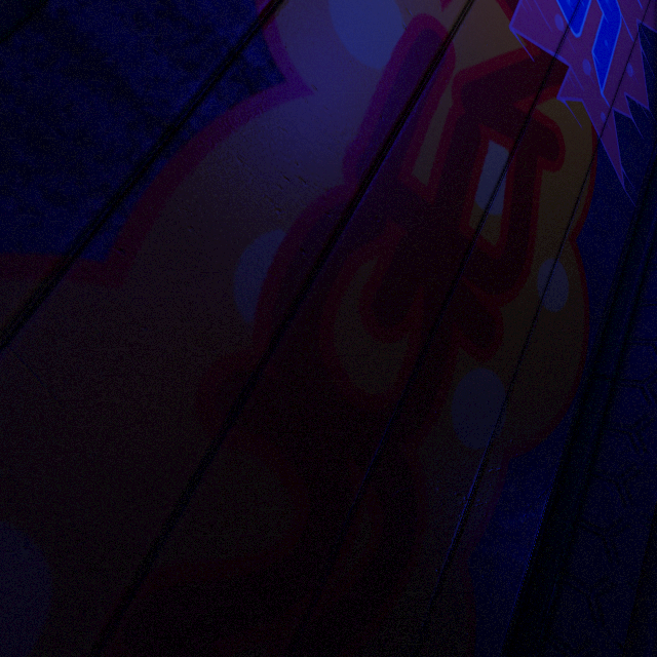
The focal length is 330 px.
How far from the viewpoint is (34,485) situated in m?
1.21

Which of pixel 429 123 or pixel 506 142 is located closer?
pixel 429 123

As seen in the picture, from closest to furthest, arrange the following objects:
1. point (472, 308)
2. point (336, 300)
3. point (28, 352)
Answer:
point (28, 352)
point (336, 300)
point (472, 308)

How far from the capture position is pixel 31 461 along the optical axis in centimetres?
121

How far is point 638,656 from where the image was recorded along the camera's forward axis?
196 cm

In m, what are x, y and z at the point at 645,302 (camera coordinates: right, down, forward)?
(2.90, -0.24, 3.00)

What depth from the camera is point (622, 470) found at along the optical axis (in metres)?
2.51

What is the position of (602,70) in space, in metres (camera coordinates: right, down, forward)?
(2.58, -2.44, 3.10)

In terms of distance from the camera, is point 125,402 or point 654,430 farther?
point 654,430

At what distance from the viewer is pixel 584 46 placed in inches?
117

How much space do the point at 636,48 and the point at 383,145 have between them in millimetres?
3732

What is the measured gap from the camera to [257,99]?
161cm

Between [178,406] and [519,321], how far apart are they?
241cm

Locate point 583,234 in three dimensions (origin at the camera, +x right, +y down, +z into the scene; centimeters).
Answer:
(227, -84, 293)

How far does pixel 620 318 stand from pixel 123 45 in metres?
4.04

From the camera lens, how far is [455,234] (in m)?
2.21

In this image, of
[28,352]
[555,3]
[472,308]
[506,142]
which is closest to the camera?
[28,352]

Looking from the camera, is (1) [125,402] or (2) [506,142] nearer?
(1) [125,402]

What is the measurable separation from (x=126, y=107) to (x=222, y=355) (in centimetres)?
111

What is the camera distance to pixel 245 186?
158cm

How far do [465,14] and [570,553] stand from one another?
157 inches

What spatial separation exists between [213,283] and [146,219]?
371mm

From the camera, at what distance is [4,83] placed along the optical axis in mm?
1188
